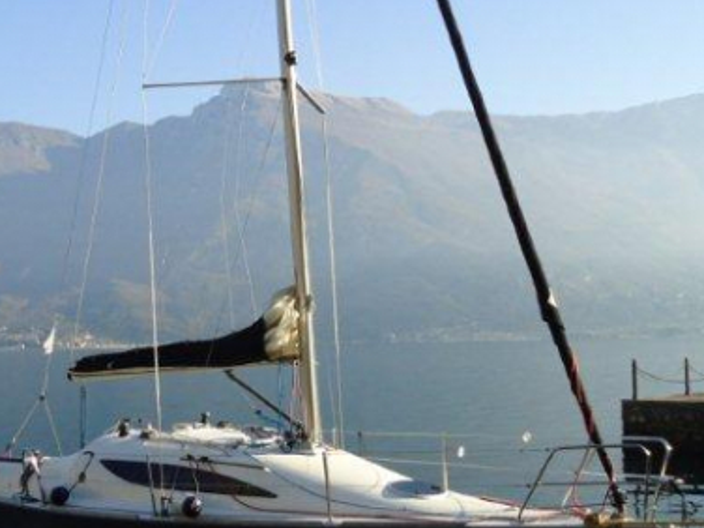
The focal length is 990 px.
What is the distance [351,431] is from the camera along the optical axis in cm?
4563

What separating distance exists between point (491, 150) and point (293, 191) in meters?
2.93

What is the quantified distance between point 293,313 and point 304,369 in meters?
0.88

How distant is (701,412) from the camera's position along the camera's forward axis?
101 ft

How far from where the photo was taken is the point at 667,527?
409 inches

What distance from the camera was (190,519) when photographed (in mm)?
12317

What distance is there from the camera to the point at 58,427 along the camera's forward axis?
47.5 m

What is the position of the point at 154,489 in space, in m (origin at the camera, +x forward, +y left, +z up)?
(13.42, 2.73, -3.12)

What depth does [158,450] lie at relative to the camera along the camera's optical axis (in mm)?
14066

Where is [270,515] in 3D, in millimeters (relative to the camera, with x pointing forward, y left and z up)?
(12254, 1027, -3140)

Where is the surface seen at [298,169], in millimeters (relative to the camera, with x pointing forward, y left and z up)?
(14005, 773, 1340)

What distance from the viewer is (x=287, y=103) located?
548 inches

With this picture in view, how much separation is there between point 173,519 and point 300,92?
642 cm

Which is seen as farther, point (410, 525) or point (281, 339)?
point (281, 339)

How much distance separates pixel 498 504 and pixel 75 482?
247 inches

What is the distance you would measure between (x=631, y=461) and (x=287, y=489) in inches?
884

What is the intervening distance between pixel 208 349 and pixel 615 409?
4587 cm

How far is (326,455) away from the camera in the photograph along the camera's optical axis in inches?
526

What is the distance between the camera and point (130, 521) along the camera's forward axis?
1283cm

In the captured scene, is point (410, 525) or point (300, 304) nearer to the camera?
point (410, 525)
